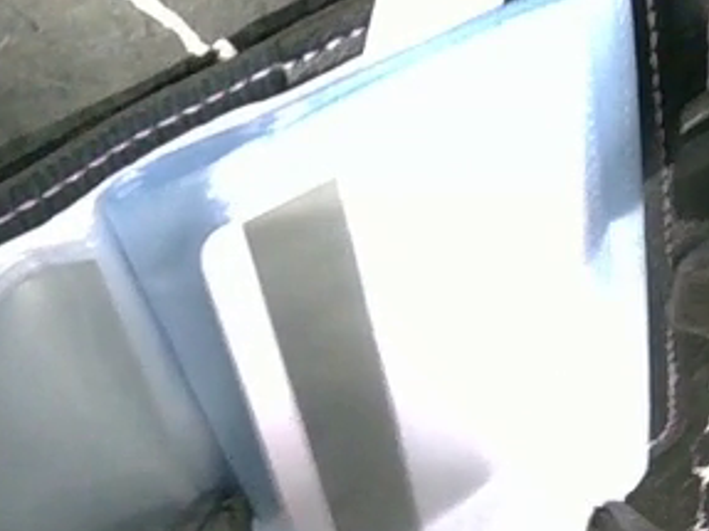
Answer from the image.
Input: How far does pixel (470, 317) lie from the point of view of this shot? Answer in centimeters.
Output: roughly 14.5 cm
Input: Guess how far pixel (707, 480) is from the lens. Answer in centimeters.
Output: roughly 22.9 cm
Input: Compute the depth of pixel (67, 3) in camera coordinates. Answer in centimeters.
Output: roughly 11.1 cm
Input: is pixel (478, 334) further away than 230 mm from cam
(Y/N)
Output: N
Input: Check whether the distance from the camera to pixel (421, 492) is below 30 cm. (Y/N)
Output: Y
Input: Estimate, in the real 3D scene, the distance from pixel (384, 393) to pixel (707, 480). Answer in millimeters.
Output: roughly 121 mm
